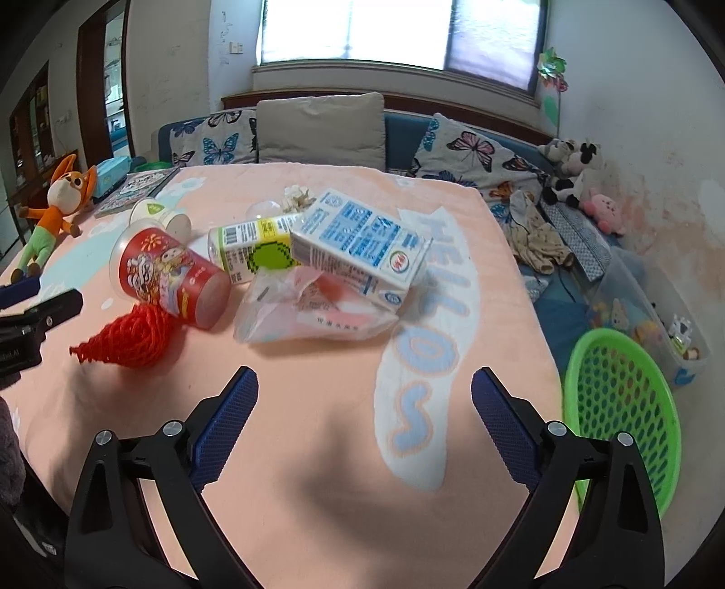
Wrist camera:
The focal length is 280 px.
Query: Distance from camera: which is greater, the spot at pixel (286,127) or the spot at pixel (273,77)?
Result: spot at pixel (273,77)
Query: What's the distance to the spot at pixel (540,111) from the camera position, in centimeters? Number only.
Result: 133.1
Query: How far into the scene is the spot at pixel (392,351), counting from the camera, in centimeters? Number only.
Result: 23.5
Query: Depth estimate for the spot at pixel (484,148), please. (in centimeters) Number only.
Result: 99.8
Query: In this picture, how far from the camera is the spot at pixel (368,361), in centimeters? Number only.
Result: 22.6
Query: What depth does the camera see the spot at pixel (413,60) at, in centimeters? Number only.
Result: 141.4
